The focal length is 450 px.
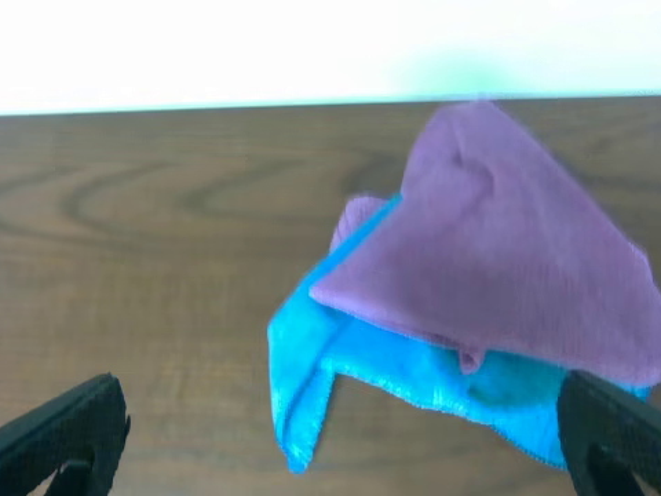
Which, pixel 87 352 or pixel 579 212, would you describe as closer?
pixel 579 212

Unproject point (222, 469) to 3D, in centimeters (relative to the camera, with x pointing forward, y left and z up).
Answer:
(28.0, 6.8, -13.9)

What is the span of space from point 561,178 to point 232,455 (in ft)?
0.911

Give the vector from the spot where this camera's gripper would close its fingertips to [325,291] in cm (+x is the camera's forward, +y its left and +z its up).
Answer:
(18.5, 0.3, 0.7)

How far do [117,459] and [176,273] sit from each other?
0.845ft

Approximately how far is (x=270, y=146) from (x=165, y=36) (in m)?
0.134

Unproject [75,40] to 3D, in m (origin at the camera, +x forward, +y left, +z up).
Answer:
(0.395, 0.227, 0.185)

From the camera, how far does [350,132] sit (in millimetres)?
394

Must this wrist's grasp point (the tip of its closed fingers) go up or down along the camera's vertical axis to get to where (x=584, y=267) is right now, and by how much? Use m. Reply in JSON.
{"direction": "up", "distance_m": 0.022}

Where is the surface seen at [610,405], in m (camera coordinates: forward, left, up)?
(0.077, -0.049, -0.027)

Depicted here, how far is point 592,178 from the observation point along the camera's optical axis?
35.5 cm

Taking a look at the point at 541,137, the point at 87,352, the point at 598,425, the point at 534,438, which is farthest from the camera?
the point at 541,137

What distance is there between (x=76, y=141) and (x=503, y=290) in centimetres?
38.8

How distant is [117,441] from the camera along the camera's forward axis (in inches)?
3.80

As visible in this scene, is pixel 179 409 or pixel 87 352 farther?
pixel 87 352

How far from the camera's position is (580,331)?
0.819 ft

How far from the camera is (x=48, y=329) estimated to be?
33.0 cm

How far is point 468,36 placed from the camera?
1.242 ft

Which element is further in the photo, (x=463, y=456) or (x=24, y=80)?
(x=24, y=80)

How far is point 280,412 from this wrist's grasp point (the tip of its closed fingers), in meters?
0.185

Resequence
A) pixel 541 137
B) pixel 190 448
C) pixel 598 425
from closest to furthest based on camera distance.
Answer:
pixel 598 425 < pixel 190 448 < pixel 541 137

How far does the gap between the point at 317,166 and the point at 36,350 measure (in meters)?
0.255

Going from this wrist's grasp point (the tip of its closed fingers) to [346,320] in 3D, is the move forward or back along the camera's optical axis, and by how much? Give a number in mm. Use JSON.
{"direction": "forward", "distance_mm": 183}

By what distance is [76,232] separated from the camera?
0.366 meters

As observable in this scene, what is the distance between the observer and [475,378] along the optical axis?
0.832 ft

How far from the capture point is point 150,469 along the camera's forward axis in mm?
283

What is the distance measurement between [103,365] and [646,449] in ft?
1.076
